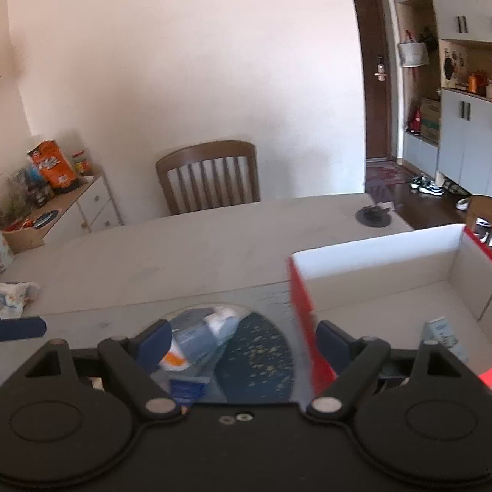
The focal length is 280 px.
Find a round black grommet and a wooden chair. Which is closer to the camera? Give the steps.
Round black grommet: pixel (372, 217), depth ≈ 57.1 cm
Wooden chair: pixel (210, 174), depth ≈ 128.0 cm
Compare the depths: 57.1 < 128.0
Closer: round black grommet
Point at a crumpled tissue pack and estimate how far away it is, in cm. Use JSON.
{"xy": [12, 297], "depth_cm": 44.3}
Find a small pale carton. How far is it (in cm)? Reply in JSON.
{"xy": [442, 334], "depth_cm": 27.7}
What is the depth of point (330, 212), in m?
0.614
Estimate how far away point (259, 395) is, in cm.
30.6
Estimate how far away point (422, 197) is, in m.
2.123
